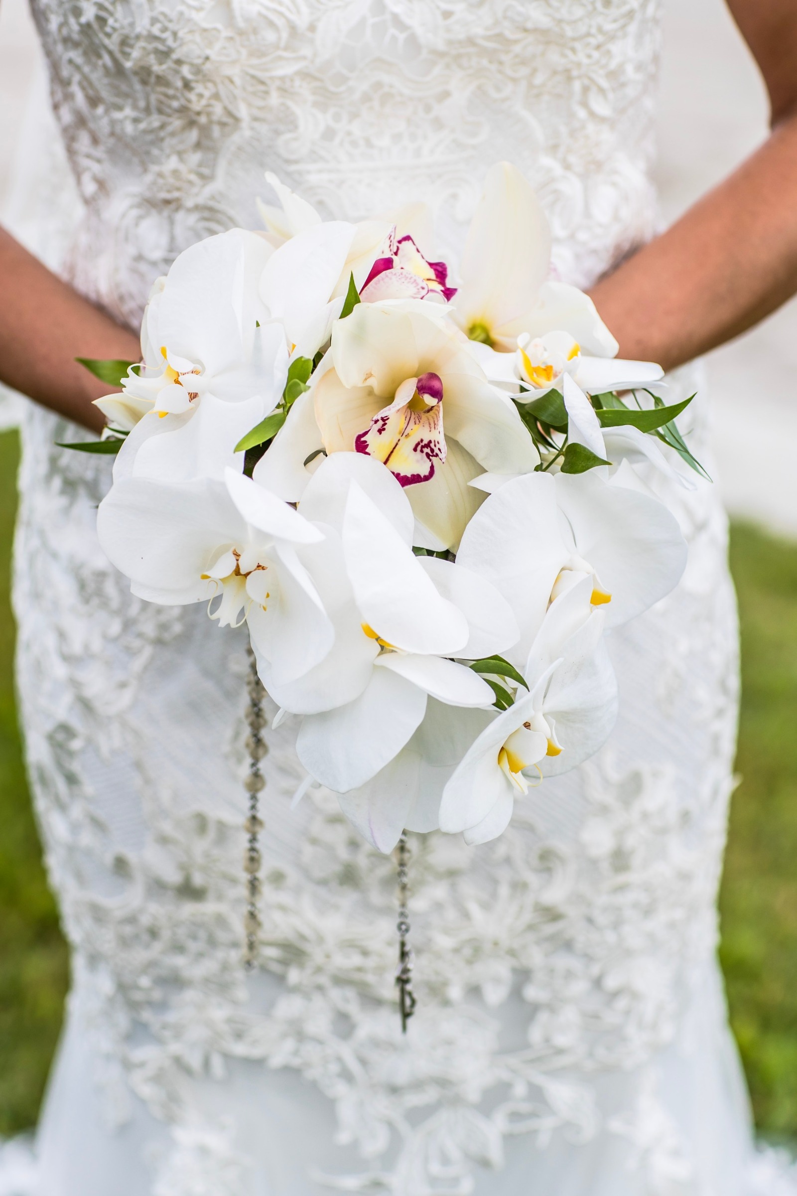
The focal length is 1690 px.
Query: So how far away from us is the orchid with magenta center at (x=403, y=416) in this picture? Answer in a sentence.
Result: Along the camera's viewing axis, the orchid with magenta center at (x=403, y=416) is 26.2 inches out.
Query: Please determine how far apart the orchid with magenta center at (x=403, y=416) and the bridal bouquet at (x=398, y=499) are. Answer in a sentence.
Result: The orchid with magenta center at (x=403, y=416) and the bridal bouquet at (x=398, y=499) are 1.4 inches apart.
Query: Say the depth of the bridal bouquet. Answer in a sentence.
Result: The z-distance from the camera to the bridal bouquet is 25.8 inches.
Query: What distance is the spot at pixel (x=539, y=77) from the camera at? Answer in a sentence.
Result: The spot at pixel (x=539, y=77) lies at roughly 37.9 inches from the camera.
Query: Give an estimate of the distance between the spot at pixel (x=285, y=57) and the spot at pixel (x=539, y=77). Answer in a sentence.
Result: The vector from the spot at pixel (x=285, y=57) to the spot at pixel (x=539, y=77) has a length of 5.8 inches.
